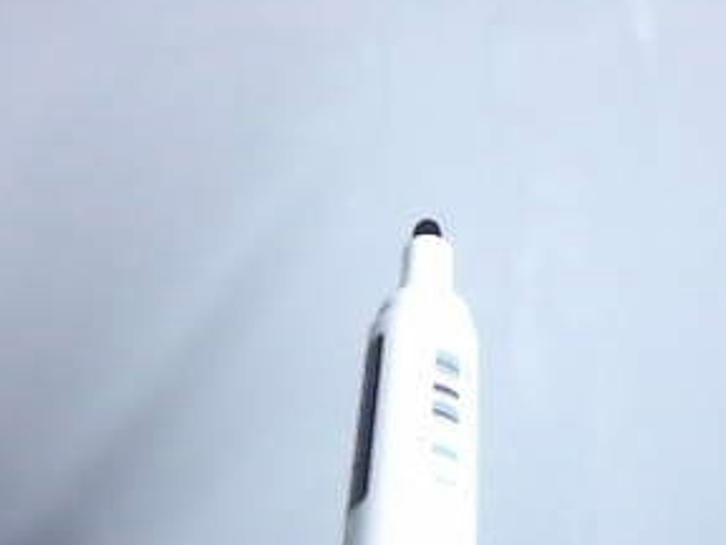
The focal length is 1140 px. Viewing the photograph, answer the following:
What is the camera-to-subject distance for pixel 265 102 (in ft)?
1.25

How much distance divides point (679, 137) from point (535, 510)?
17.0cm

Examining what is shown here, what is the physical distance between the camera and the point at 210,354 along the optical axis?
1.439 ft

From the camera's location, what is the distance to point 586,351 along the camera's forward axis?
410 millimetres

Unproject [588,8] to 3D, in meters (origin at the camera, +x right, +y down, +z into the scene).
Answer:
(0.068, -0.079, 0.348)

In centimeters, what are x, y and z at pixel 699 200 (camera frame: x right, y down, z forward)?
(11.1, -2.4, 37.2)

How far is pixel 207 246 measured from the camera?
1.358 feet

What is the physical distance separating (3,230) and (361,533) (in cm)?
33.5

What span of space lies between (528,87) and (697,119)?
0.178ft

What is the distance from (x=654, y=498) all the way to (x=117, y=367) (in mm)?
215

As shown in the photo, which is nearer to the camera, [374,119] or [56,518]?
[374,119]

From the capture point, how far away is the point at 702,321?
39.6 centimetres

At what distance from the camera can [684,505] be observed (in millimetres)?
440

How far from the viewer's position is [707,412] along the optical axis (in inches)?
16.36

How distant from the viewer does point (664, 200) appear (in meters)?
0.38

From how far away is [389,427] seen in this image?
0.13 metres

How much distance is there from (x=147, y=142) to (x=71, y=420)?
0.13 meters

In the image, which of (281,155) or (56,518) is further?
(56,518)

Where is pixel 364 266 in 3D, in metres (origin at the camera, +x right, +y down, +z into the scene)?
(0.001, -0.002, 0.407)

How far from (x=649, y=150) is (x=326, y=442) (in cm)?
17.3

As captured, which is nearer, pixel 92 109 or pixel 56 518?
pixel 92 109
